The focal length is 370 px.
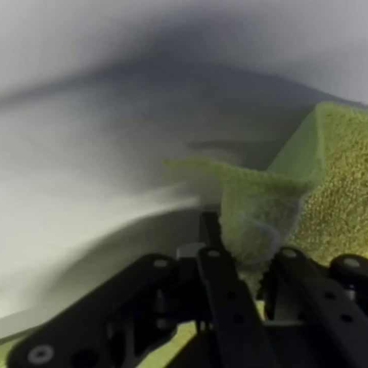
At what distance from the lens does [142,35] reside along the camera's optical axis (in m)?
0.15

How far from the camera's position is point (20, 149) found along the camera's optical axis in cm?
15.5

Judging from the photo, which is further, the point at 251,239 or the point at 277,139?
the point at 277,139

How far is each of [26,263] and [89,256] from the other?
0.03 meters

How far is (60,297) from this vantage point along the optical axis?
0.19 m

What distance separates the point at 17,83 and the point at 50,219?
62mm

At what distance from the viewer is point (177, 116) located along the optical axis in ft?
0.53

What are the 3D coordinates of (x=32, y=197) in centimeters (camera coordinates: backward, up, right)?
(-16.4, -0.6, -6.8)

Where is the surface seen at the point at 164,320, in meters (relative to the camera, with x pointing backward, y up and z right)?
(-0.121, -0.044, -0.006)

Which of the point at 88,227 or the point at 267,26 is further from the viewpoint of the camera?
the point at 88,227

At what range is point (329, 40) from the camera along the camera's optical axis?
16.0 cm

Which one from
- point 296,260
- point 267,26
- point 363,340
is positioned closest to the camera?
point 363,340

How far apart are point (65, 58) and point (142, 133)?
4.2cm

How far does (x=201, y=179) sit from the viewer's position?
175 mm

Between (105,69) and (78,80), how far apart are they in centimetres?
1.2

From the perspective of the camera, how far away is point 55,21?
138 millimetres

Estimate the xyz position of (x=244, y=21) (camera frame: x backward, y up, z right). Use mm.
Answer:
(-151, 65, 24)

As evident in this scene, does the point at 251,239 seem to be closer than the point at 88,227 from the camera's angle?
Yes

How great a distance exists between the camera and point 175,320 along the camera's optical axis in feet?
0.40

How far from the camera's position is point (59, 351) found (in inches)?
3.24

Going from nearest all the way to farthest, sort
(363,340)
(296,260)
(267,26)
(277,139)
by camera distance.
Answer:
(363,340) → (296,260) → (267,26) → (277,139)

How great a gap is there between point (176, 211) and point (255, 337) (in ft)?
0.33
